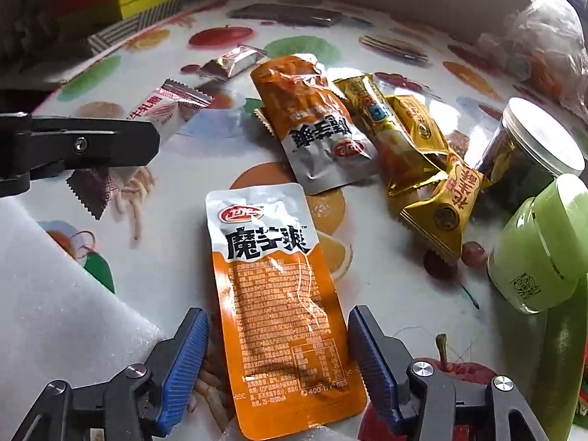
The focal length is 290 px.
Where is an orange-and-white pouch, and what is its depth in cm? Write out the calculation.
Position in the image: (277, 294)
Edge pixels: (221, 320), (335, 292)
Apparent size = sqrt((335 - 221)^2 + (320 - 292)^2) = 117 px
Physical size ≈ 5.1 cm
Depth = focal length * physical size / apparent size = 290 * 5.1 / 117 = 12.6 cm
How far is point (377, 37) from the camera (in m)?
0.312
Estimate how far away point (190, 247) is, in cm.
14.6
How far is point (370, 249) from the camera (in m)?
0.142
